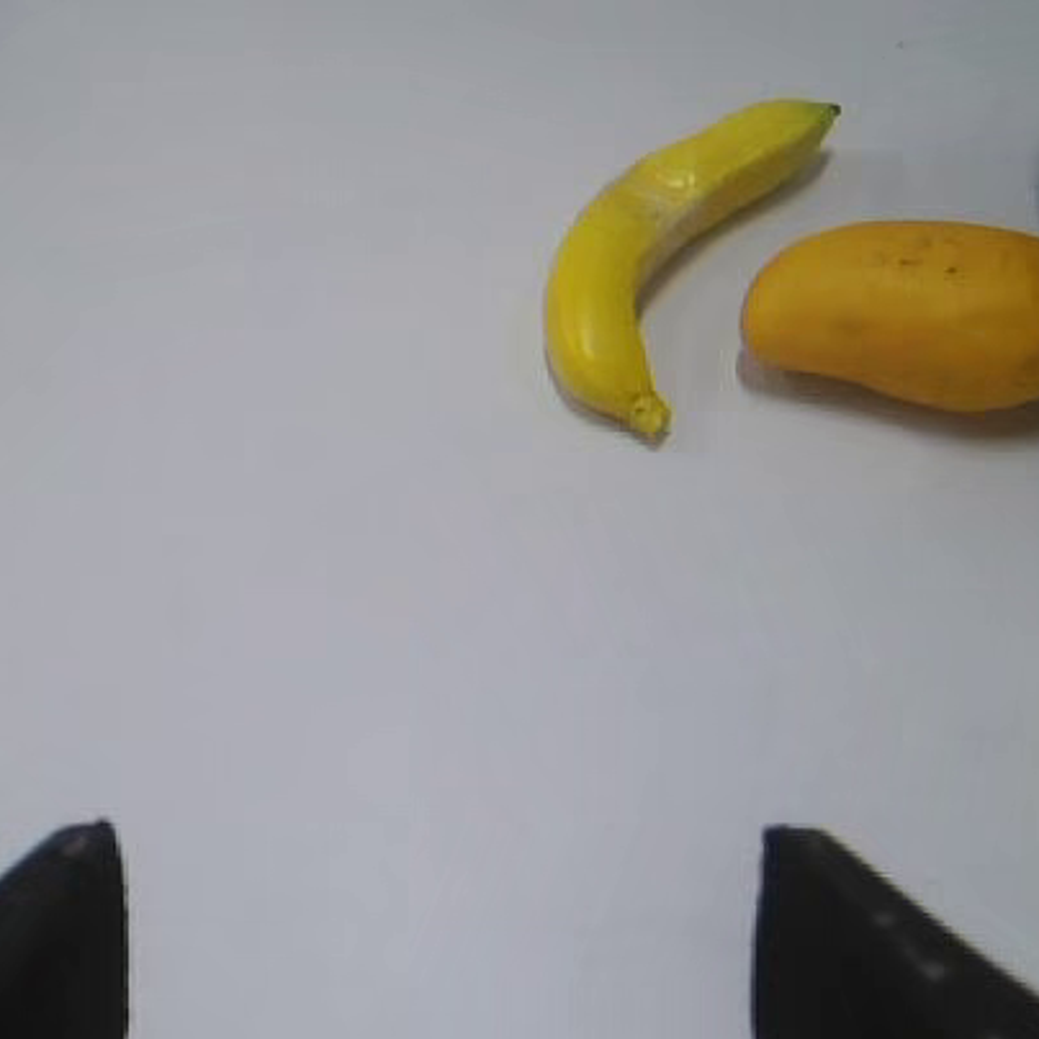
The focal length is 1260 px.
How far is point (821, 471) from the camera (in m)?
0.422
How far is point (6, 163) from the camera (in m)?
0.577
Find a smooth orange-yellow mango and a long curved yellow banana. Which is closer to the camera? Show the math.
Smooth orange-yellow mango: at (970, 320), depth ≈ 38.8 cm
Long curved yellow banana: at (680, 191), depth ≈ 47.4 cm
Comparison: 38.8 < 47.4
Closer: smooth orange-yellow mango
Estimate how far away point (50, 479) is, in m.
0.453
